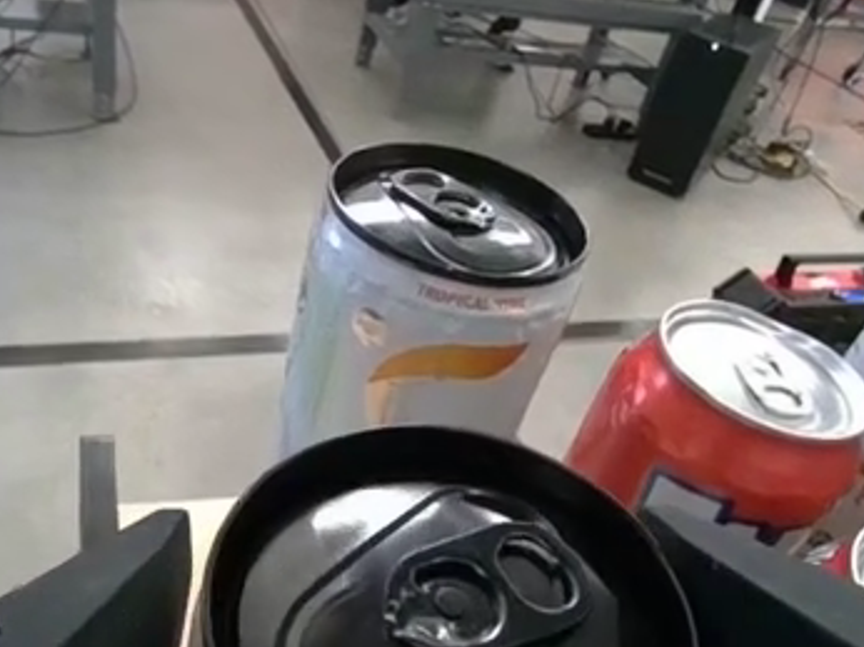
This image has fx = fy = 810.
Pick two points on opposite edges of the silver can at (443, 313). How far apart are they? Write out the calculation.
Actual size ≈ 5.3 cm
Endpoints: (301, 288), (561, 335)
Size in the image = √((561 − 301)² + (335 − 288)²) = 264 px
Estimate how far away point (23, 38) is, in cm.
304.2
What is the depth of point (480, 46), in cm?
335.7
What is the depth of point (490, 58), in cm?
351.4
